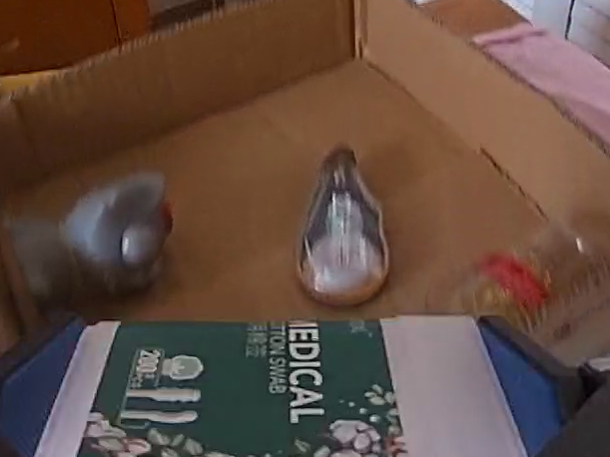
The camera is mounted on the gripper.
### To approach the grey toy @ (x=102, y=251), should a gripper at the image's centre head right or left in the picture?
Left

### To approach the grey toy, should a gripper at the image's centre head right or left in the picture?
Left

